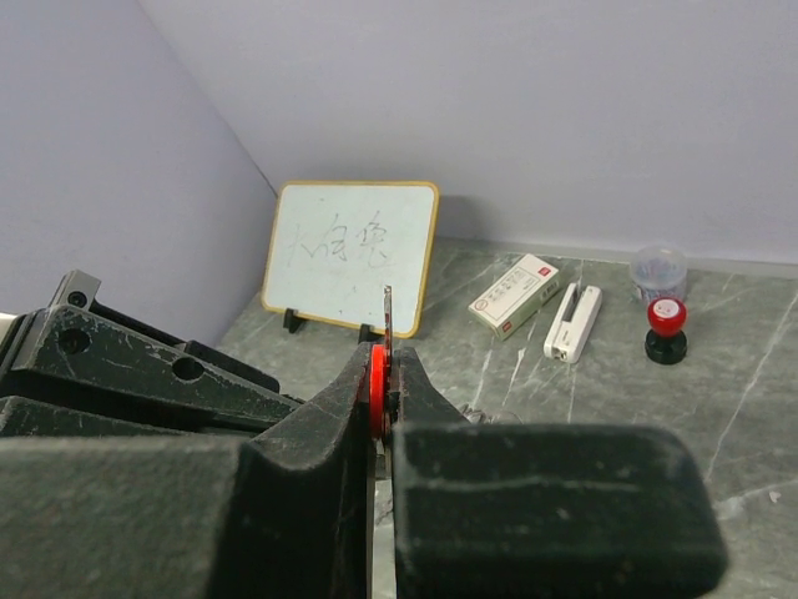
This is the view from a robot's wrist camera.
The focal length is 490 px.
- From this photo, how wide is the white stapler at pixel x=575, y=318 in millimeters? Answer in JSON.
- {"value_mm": 41}
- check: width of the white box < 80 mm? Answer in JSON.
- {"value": true}
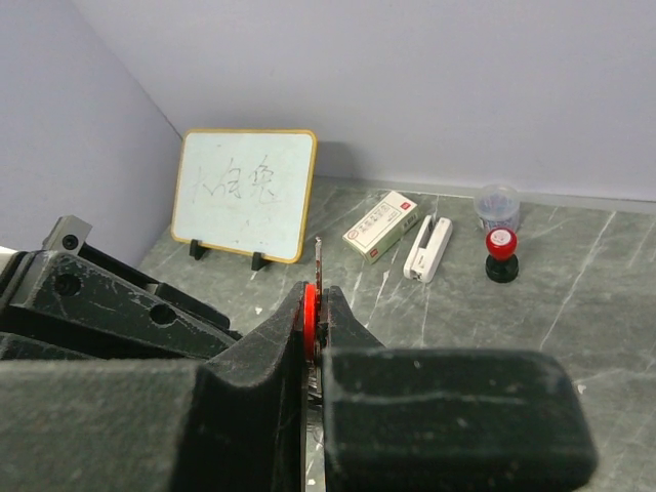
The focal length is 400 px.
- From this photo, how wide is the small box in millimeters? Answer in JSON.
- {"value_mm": 60}
